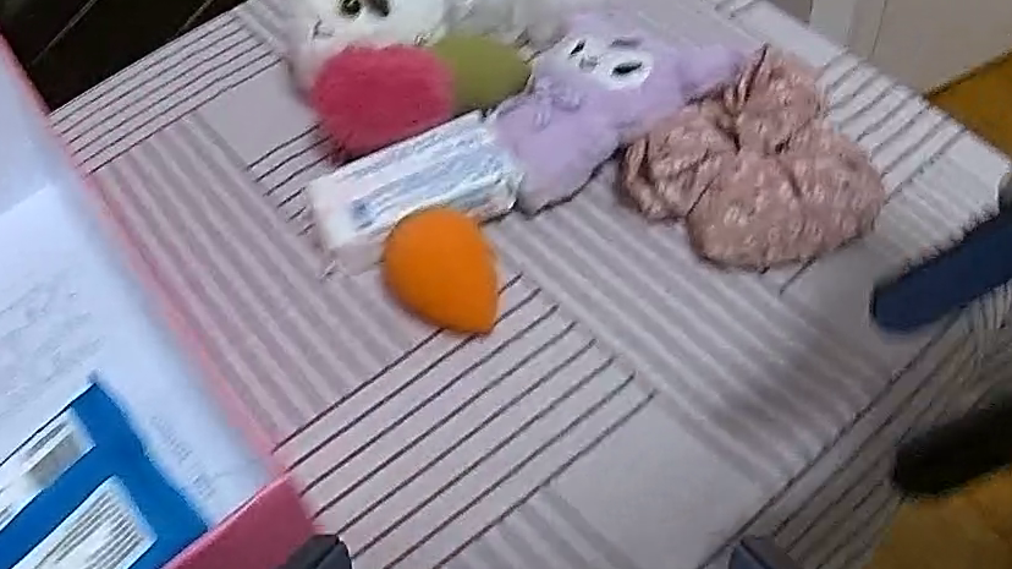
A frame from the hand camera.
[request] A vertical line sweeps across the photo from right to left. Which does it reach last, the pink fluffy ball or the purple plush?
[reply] The pink fluffy ball
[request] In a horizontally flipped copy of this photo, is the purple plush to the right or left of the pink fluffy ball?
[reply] Left
